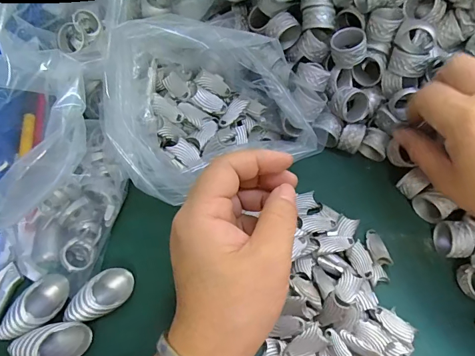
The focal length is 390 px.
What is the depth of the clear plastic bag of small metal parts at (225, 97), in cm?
29.2
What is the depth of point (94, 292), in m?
0.25
